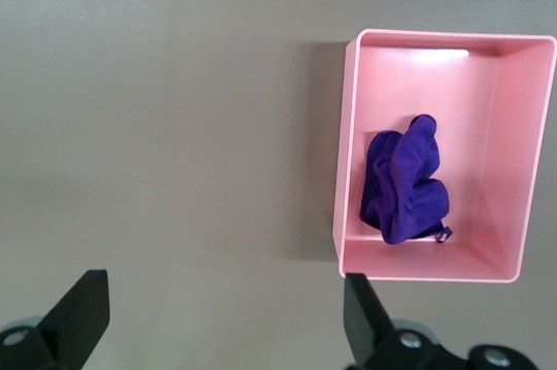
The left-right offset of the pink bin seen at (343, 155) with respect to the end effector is 5.2 in to the right.
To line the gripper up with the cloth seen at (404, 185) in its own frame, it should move 8.3 in to the right and 2.0 in down.
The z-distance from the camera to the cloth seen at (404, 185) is 21.1 in.
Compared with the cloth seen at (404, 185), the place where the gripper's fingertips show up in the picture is lower.
